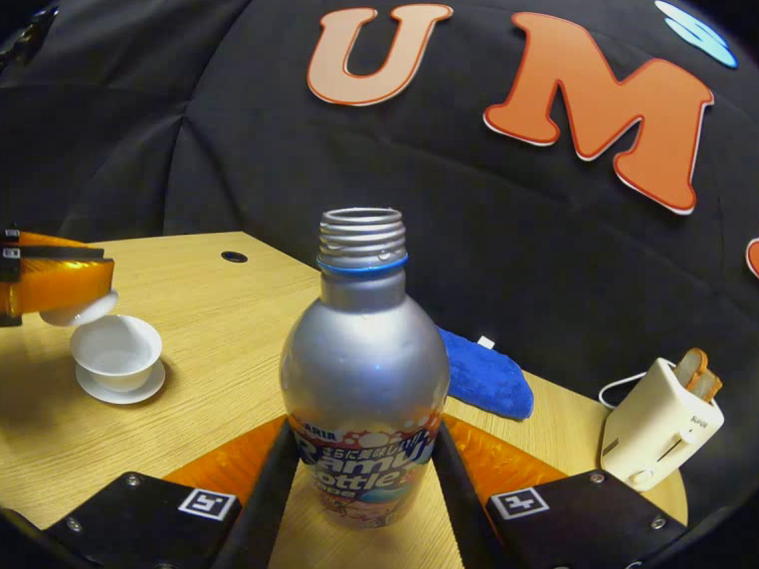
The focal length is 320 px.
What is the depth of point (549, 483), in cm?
6.6
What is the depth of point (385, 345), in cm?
9.0
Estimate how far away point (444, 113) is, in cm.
35.5
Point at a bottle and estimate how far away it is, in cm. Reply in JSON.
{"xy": [365, 351], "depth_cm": 8.9}
